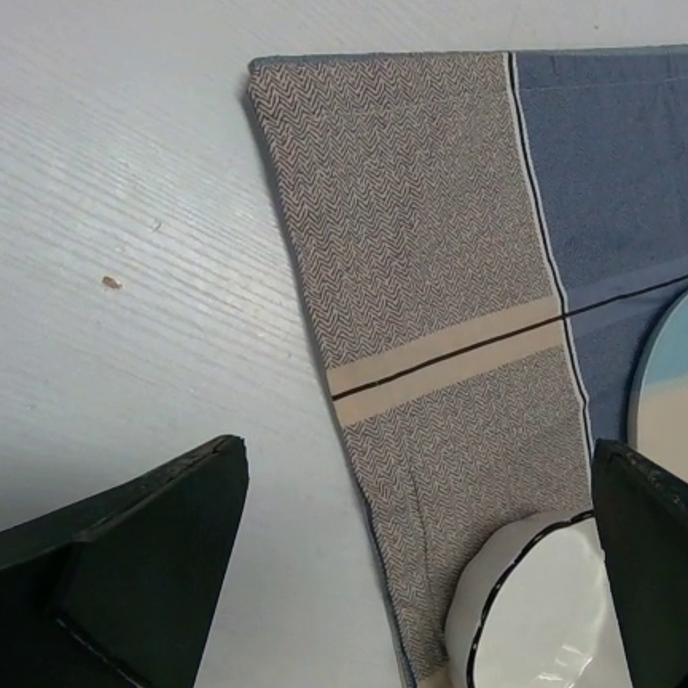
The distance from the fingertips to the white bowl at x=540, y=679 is 26.8 centimeters.
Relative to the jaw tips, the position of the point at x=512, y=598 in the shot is lower.
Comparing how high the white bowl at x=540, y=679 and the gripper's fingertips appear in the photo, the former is lower.
